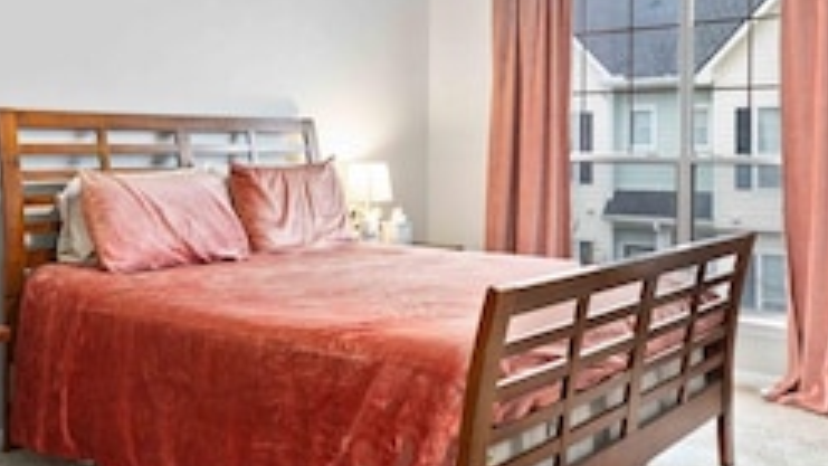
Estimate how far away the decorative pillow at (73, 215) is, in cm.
336.6
